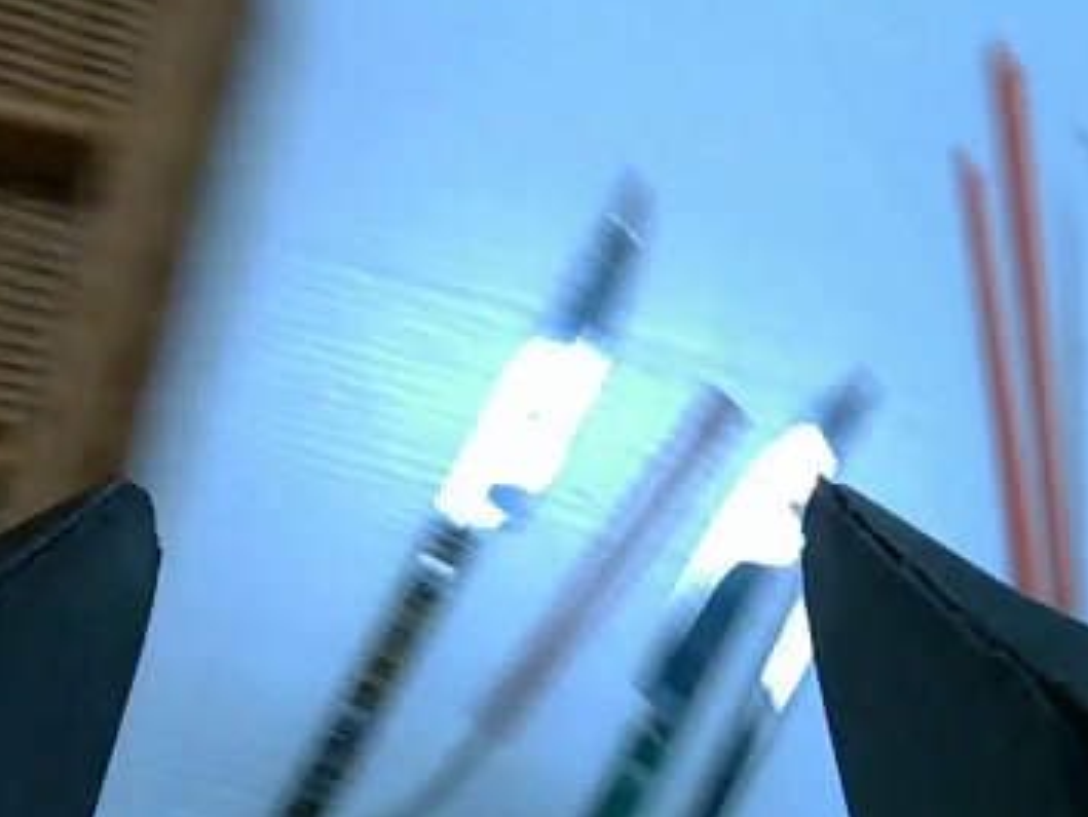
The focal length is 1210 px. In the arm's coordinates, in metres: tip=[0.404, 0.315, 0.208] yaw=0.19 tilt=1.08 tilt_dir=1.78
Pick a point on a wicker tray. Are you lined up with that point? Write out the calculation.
Wicker tray: pixel (174, 84)
Going straight down, the gripper lands at: (531, 571)
Offset right in the image ~ -0.092 m
Offset up in the image ~ 0.123 m
Image right, in the arm's axes = (cos(yaw), sin(yaw)) = (cos(0.19), sin(0.19)) = (0.982, 0.189)
Image up, in the arm's axes = (-sin(yaw), cos(yaw)) = (-0.189, 0.982)
Move = offset right * image right + offset up * image up = -0.092 * (0.982, 0.189) + 0.123 * (-0.189, 0.982) = (-0.114, 0.103) m
New position = tip + move = (0.404, 0.315) + (-0.114, 0.103) = (0.290, 0.418) m
Distance to move = sqrt((-0.114)**2 + 0.103**2) = 0.154 m
Lined up (within 0.02 m)? 0.154 >= 0.02, so no
